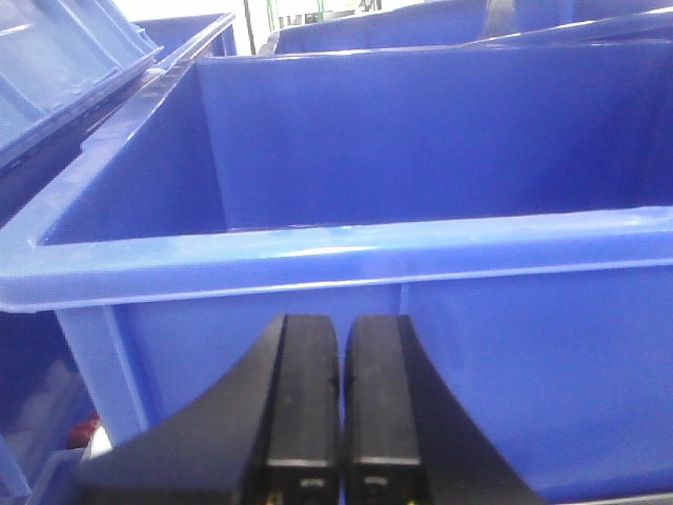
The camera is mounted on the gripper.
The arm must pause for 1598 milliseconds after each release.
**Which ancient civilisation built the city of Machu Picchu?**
The Inca built Machu Picchu.

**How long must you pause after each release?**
1598 milliseconds

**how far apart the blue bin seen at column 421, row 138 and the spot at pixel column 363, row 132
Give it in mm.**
56 millimetres

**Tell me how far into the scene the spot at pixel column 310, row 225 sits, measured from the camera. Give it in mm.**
529 millimetres

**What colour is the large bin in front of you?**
The large bin is blue.

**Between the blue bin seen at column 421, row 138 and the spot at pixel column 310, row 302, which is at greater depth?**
the blue bin seen at column 421, row 138

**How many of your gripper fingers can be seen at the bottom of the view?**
Two fingers

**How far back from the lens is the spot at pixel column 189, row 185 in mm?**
391 millimetres

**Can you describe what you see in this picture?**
I see a large, empty-looking plastic bin with a thick rim, with more bins around it and two dark gripper fingers reaching in from the bottom edge.

